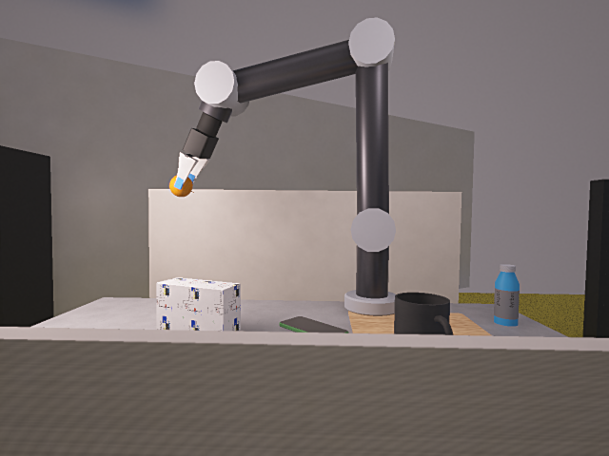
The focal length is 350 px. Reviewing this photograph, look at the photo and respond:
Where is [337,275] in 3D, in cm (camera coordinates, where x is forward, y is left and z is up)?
(123.6, -11.8, -16.9)

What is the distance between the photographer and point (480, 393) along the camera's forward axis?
0.191m

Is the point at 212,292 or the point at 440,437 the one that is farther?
the point at 212,292

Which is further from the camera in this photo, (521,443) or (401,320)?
(401,320)

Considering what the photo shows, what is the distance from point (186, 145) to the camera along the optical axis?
88.5 centimetres

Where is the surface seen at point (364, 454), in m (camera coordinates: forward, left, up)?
(0.195, -0.034, -0.128)

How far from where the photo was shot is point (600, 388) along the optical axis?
0.190 metres

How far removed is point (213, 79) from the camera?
32.81 inches

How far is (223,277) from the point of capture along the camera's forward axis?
49.07 inches

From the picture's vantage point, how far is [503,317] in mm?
751

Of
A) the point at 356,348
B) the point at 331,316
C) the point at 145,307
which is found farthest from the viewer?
the point at 145,307

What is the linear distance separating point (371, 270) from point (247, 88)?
1.759ft

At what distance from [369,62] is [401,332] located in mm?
597

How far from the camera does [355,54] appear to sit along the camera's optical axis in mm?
792

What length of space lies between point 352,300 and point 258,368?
0.651 meters

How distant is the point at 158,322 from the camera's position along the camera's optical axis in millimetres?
701

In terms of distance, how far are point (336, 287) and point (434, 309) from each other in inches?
29.31

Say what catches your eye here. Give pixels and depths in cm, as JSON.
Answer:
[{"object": "box", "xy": [198, 305], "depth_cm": 66.4}, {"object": "bottle", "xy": [506, 296], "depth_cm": 74.7}, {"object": "phone", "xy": [309, 326], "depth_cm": 70.8}]
